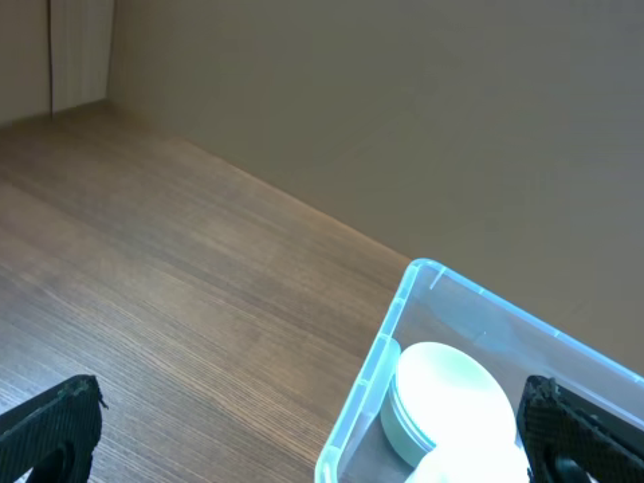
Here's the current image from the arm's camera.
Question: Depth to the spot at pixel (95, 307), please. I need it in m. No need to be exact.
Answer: 0.42 m

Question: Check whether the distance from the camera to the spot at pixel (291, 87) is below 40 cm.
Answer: No

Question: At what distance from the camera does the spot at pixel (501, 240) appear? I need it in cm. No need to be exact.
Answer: 62 cm

